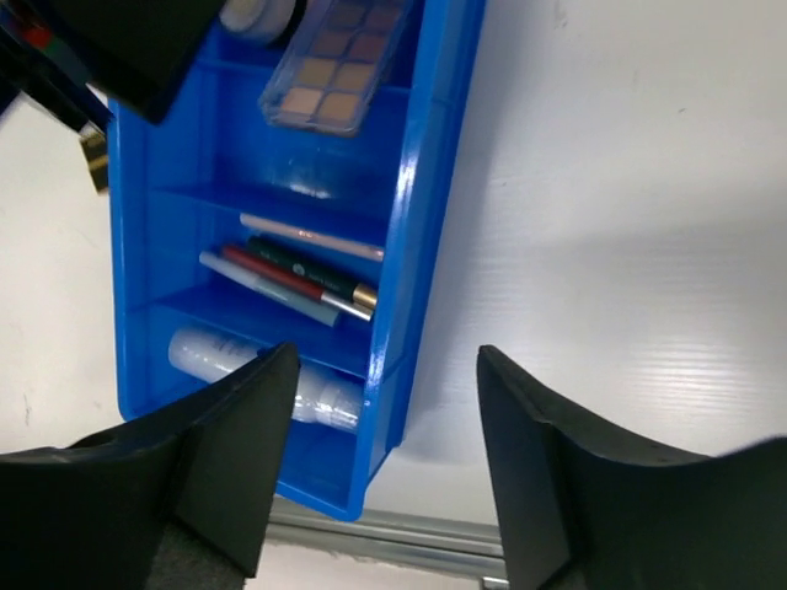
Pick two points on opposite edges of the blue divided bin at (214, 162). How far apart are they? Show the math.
Actual size ≈ 20.9 cm
Edge pixels: (111, 202), (433, 264)
Size in the image = sqrt((433 - 111)^2 + (264 - 202)^2) = 328 px
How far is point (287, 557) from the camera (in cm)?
43.9
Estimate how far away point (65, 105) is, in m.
0.173
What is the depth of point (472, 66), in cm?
28.2
